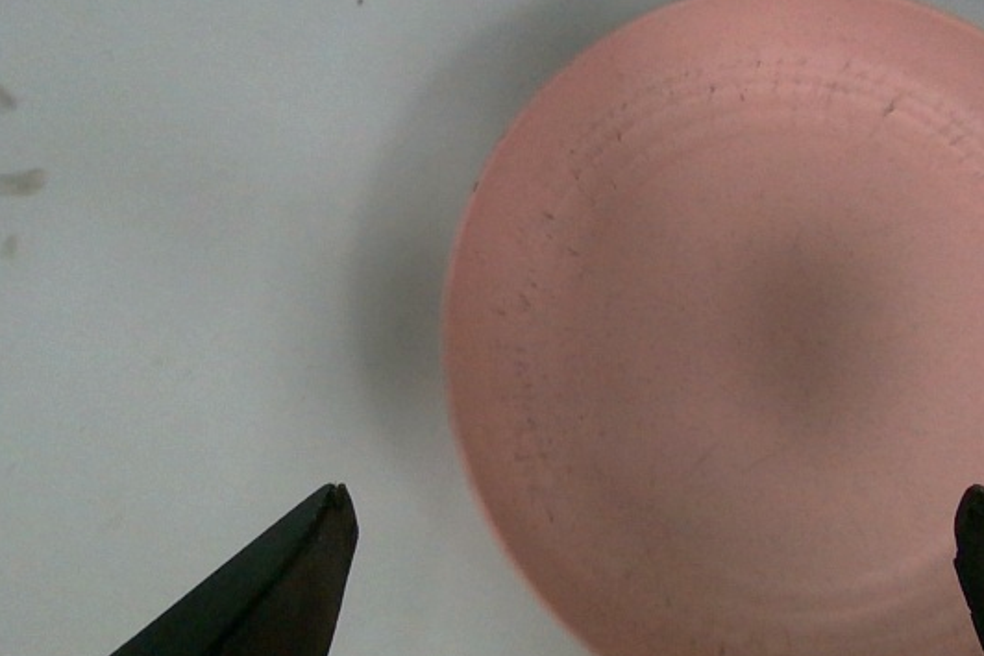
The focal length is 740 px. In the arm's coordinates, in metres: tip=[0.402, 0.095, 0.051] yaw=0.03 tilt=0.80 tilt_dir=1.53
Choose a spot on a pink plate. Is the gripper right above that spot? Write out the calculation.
Pink plate: pixel (816, 344)
Going straight down, the gripper lands at: (568, 515)
Offset right in the picture ≈ 0.076 m
Offset up in the picture ≈ 0.053 m
Picture right, in the arm's axes = (cos(yaw), sin(yaw)) = (cos(0.03), sin(0.03)) = (1.000, 0.030)
Picture up, in the arm's axes = (-sin(yaw), cos(yaw)) = (-0.030, 1.000)
Move = offset right × picture right + offset up × picture up = 0.076 × (1.000, 0.030) + 0.053 × (-0.030, 1.000) = (0.074, 0.055) m
New position = tip + move = (0.402, 0.095) + (0.074, 0.055) = (0.476, 0.150) m
Distance to move = √(0.074² + 0.055²) = 0.092 m
Lined up (within 0.02 m)? 0.092 ≥ 0.02, so no
